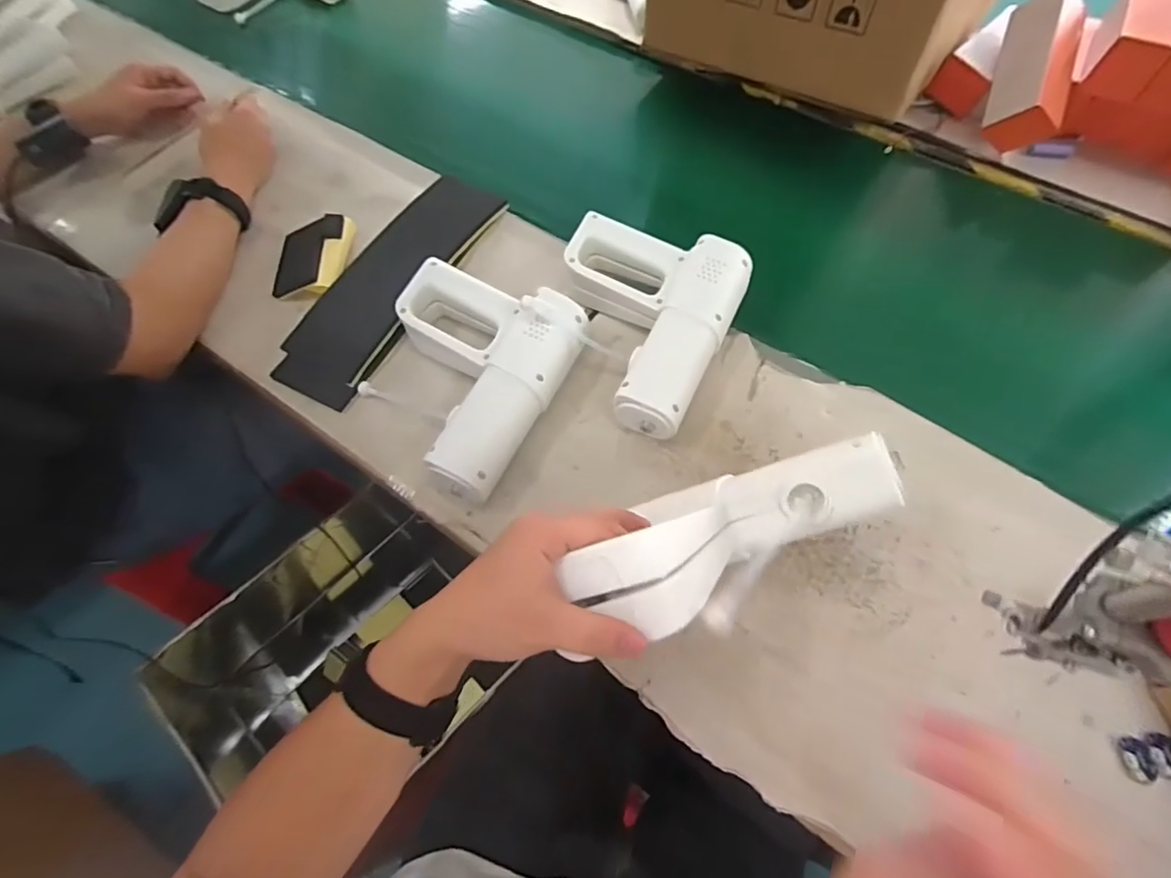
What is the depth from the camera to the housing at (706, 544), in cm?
35.7
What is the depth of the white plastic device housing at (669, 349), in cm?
57.9
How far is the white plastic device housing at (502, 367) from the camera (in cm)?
54.8
